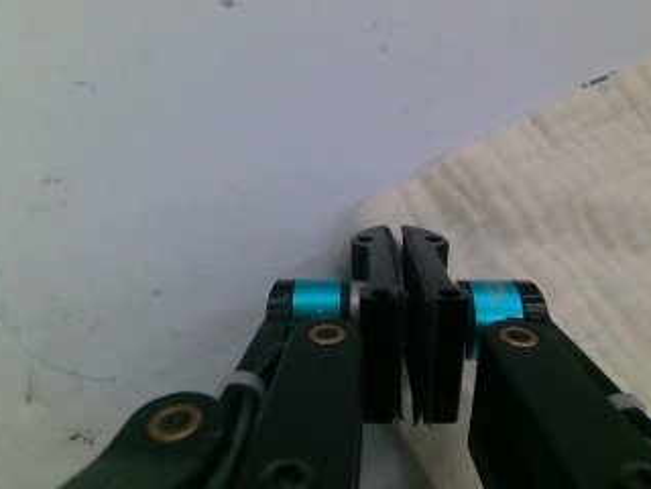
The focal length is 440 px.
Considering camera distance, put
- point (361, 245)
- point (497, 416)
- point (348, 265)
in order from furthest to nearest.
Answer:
1. point (348, 265)
2. point (361, 245)
3. point (497, 416)

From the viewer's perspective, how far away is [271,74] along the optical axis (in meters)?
0.148

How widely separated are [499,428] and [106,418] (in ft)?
0.262

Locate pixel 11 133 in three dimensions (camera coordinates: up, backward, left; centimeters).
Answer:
(3.1, -12.8, 8.8)

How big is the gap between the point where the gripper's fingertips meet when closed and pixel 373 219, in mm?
19

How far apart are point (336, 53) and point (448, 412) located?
0.125 m

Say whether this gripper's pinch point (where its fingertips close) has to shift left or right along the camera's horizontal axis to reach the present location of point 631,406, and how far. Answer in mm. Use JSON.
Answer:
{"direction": "right", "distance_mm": 25}

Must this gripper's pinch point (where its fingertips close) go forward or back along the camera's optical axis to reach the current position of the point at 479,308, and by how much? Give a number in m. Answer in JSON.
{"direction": "back", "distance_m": 0.037}

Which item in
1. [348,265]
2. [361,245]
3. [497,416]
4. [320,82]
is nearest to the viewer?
[497,416]

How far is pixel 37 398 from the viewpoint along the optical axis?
0.097 m

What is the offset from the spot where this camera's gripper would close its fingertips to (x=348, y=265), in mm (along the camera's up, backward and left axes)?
(2, -4, 10)

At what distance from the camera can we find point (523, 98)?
153mm

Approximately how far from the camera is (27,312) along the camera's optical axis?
0.106m

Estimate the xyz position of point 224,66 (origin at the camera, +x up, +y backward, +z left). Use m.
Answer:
(0.059, -0.147, 0.033)

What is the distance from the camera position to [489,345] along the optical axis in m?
0.066

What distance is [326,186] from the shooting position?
5.06 inches

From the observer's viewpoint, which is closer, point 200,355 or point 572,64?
point 200,355

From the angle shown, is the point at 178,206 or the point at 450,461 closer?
the point at 450,461

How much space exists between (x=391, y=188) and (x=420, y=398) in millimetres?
67

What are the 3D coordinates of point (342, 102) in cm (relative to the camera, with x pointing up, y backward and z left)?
(4.6, -14.4, -0.6)

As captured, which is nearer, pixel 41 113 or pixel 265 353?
pixel 265 353

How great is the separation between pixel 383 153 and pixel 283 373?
9.1 cm

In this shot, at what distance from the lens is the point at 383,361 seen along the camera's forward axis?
7.7 cm

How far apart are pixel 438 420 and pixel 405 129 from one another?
0.094 metres

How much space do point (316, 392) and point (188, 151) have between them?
9.4 centimetres

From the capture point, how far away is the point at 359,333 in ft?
0.229

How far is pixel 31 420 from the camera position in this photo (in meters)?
0.095
